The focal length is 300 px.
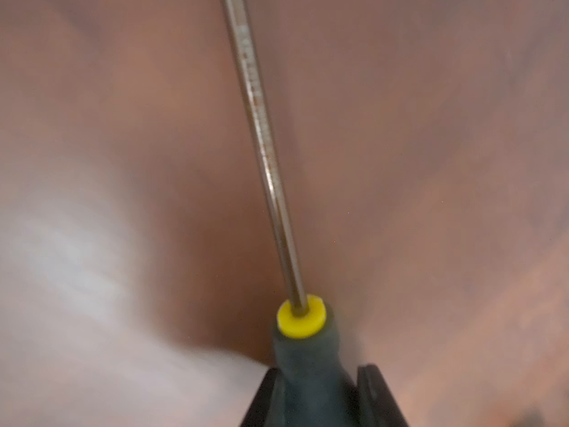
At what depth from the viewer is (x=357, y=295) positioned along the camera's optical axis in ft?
0.357

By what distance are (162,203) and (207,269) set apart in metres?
0.022

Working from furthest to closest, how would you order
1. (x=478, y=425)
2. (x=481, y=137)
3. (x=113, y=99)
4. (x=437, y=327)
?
(x=478, y=425), (x=437, y=327), (x=481, y=137), (x=113, y=99)

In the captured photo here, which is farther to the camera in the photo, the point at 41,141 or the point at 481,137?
the point at 481,137

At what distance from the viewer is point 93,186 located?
8.0cm

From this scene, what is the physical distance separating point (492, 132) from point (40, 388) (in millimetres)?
155

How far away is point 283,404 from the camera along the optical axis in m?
0.082

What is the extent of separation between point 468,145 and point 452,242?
35 mm

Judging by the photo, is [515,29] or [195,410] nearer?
[515,29]

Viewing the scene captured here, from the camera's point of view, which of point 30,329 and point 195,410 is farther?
point 195,410

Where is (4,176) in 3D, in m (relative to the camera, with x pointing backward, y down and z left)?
(-0.076, -0.008, 0.061)

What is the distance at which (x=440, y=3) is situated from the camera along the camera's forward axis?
0.259ft

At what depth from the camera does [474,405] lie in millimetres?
150

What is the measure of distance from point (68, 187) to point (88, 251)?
1.6 cm

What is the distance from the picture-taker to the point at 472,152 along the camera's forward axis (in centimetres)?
9.7

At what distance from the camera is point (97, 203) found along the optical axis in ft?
0.266

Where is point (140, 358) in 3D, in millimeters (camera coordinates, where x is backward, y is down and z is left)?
(-99, 40, 41)

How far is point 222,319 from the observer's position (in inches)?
3.97

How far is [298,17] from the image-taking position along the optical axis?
0.074m

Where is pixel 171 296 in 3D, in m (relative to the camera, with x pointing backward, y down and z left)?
(-0.094, 0.022, 0.031)

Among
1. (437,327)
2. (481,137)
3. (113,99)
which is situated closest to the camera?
(113,99)

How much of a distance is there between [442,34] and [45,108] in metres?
0.102

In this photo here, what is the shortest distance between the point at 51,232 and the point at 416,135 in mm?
101
